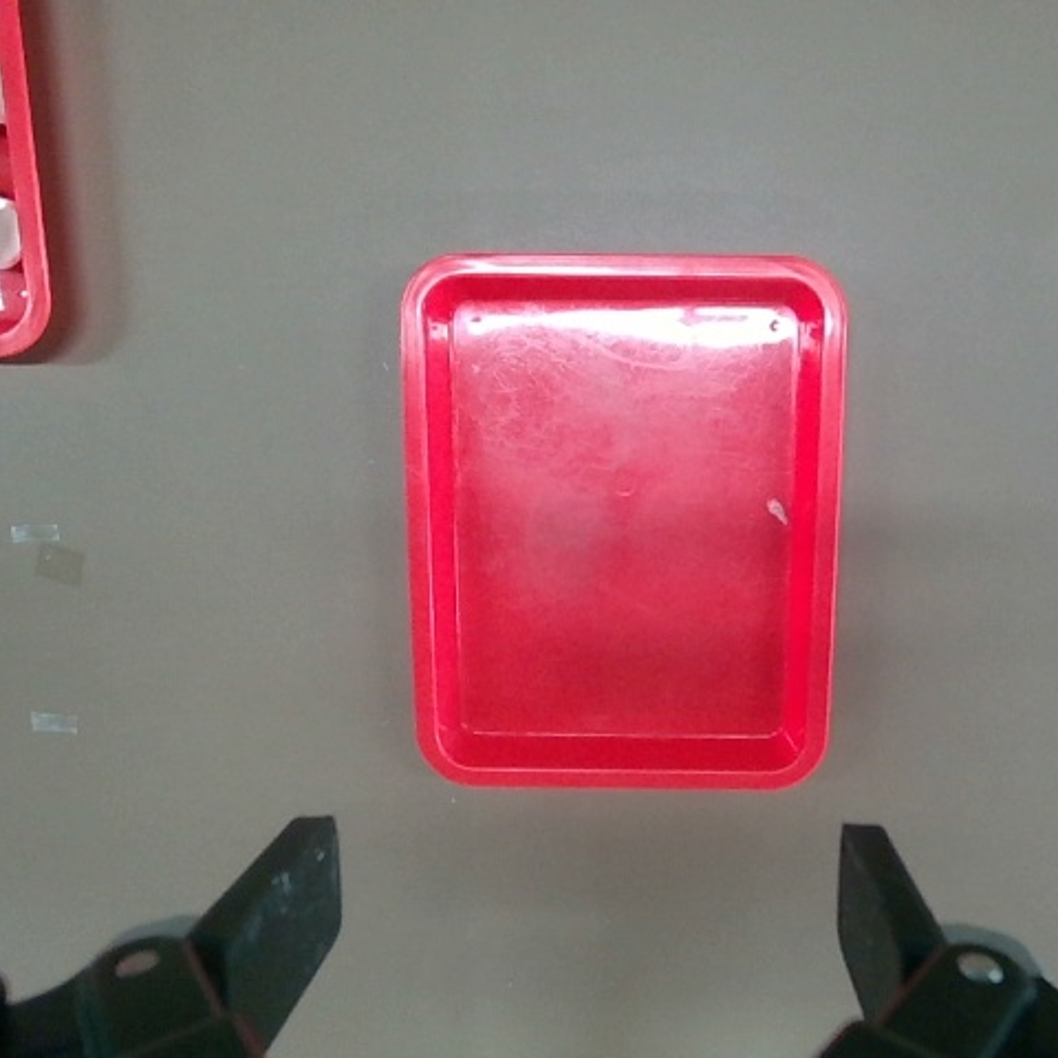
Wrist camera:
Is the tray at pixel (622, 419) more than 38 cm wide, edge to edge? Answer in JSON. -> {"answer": false}
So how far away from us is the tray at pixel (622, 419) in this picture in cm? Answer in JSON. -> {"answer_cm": 54.2}
